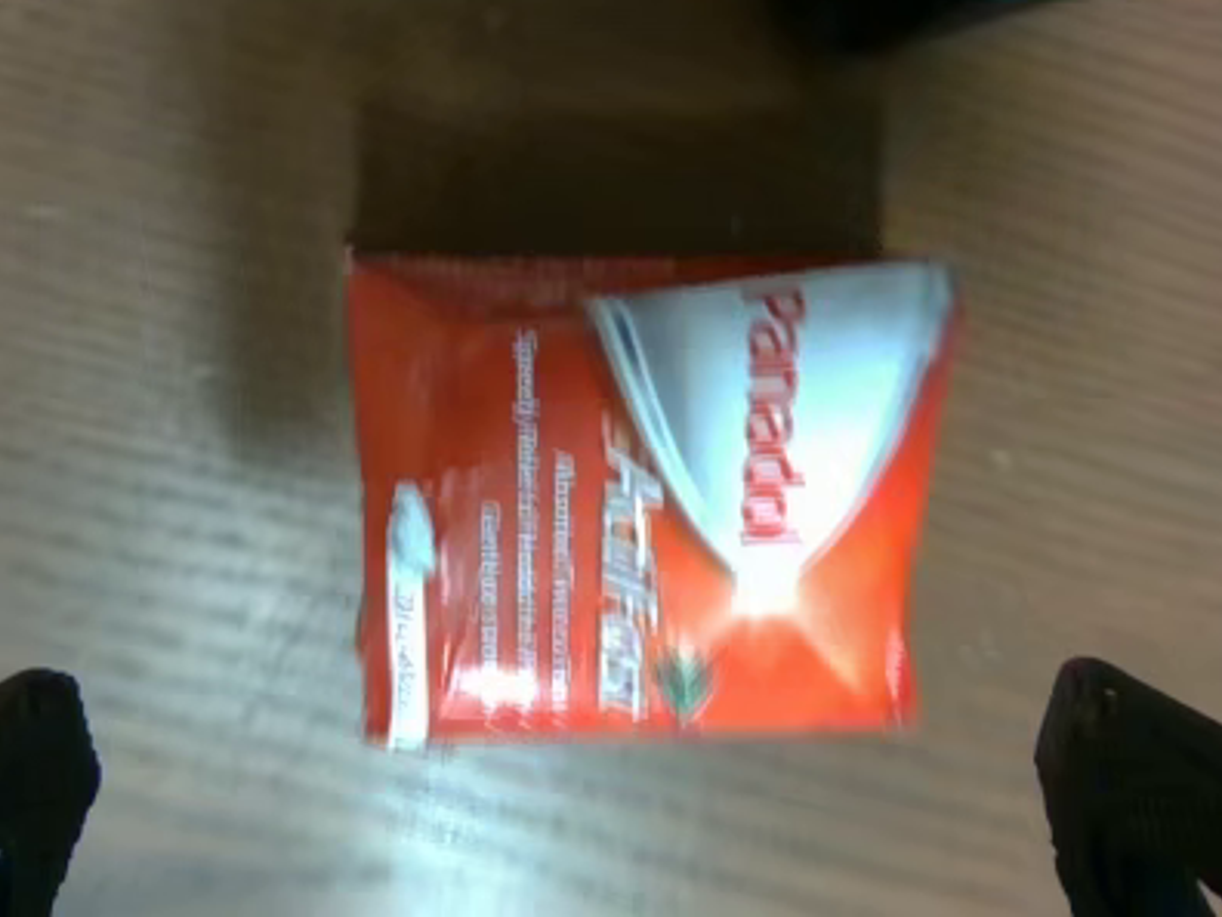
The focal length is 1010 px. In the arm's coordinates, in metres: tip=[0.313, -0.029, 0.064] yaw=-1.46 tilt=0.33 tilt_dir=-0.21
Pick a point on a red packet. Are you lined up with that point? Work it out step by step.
Red packet: at (646, 424)
Spot straight below the gripper: (501, 564)
Offset right in the image ≈ 0.019 m
Offset up in the image ≈ 0.020 m
Image right, in the arm's axes = (cos(yaw), sin(yaw)) = (cos(-1.46), sin(-1.46)) = (0.111, -0.994)
Image up, in the arm's axes = (-sin(yaw), cos(yaw)) = (0.994, 0.111)
Move = offset right · image right + offset up · image up = 0.019 · (0.111, -0.994) + 0.020 · (0.994, 0.111) = (0.022, -0.017) m
Target = tip + move = (0.313, -0.029) + (0.022, -0.017) = (0.335, -0.046) m
Length of the move = √(0.022² + (-0.017)²) = 0.028 m
Lined up (within 0.02 m)? 0.028 ≥ 0.02, so no
